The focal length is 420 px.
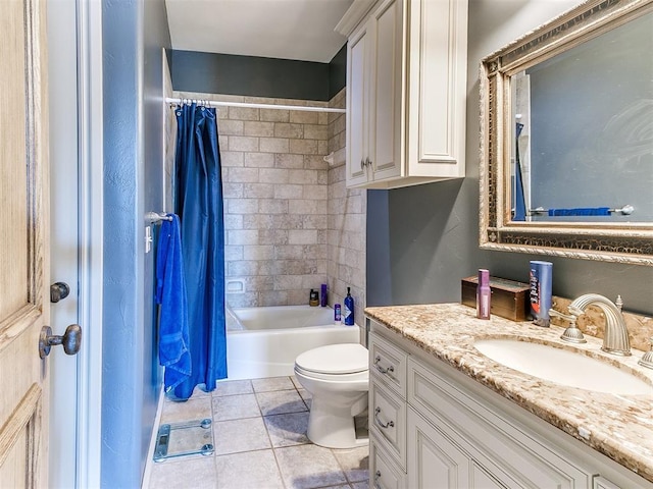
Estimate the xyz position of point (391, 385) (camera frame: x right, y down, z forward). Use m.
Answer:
(0.22, 0.47, 1.42)

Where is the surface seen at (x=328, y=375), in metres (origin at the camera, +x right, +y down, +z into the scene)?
(0.01, 0.64, 2.08)

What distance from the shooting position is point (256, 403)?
271cm

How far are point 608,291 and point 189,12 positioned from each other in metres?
2.95

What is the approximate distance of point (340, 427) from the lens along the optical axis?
2.21m

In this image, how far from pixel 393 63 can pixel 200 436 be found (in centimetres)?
210

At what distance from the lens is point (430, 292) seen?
2033 millimetres

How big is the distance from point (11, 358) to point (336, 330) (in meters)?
2.67

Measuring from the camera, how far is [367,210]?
2.81 meters

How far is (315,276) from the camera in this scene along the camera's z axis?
386 cm

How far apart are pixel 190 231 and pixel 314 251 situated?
125 centimetres

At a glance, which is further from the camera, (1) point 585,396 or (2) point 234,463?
(2) point 234,463

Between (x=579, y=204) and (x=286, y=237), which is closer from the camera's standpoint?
(x=579, y=204)

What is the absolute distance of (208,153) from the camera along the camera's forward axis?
118 inches

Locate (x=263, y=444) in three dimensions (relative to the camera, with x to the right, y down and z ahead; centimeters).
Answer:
(-33, 105, 221)

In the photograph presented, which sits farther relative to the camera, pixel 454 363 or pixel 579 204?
pixel 579 204

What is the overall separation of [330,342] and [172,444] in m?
1.35

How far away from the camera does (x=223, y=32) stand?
3186 millimetres

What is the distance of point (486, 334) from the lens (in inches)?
49.5

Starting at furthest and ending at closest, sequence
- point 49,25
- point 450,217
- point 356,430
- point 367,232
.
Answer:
point 367,232 > point 356,430 > point 450,217 > point 49,25

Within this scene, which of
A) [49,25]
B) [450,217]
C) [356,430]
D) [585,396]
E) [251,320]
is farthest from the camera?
[251,320]

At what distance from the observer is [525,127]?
4.91 ft

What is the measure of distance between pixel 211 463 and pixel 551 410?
1.79 metres
